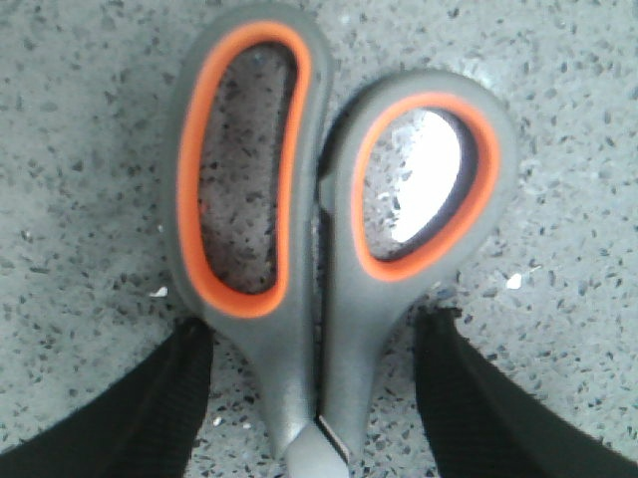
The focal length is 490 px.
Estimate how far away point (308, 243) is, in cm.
11.6
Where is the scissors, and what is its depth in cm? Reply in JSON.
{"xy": [369, 289], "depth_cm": 11.5}
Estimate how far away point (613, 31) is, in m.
0.114
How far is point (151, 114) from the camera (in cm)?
11.6
